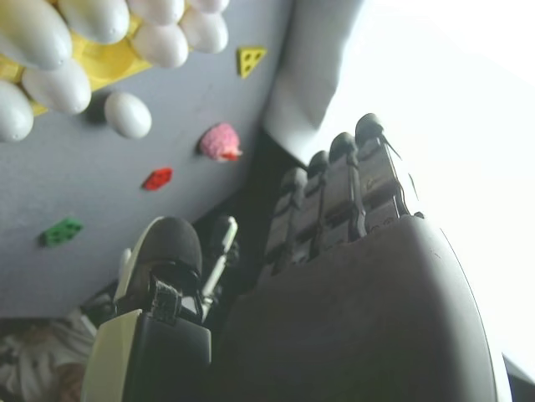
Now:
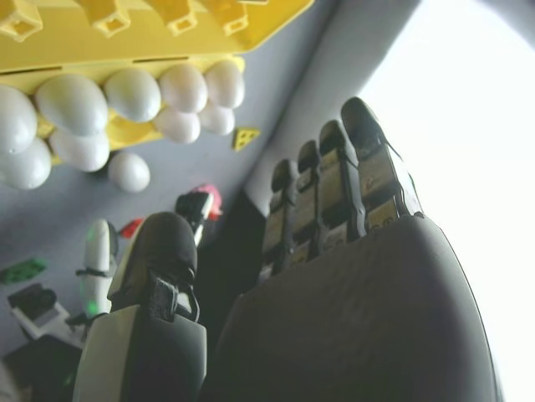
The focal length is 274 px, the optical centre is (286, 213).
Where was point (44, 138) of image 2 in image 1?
[16, 82]
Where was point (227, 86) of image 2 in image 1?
out of view
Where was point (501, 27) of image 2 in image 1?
out of view
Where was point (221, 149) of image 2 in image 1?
[225, 78]
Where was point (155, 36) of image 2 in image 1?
out of view
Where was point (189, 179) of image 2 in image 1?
[198, 119]
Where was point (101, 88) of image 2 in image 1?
[54, 6]
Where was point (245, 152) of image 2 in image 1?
[254, 80]
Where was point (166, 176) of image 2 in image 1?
[173, 117]
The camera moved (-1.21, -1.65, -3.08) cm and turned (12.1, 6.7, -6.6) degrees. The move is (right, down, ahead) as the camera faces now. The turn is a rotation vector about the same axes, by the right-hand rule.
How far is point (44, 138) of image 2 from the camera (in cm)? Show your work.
Match in image 1: (16, 82)
Lens distortion: too large to triangulate
Estimated depth ≈ 21.7 cm
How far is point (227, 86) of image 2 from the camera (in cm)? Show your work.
Match in image 1: out of view, so can't triangulate
Estimated depth ≈ 27.5 cm
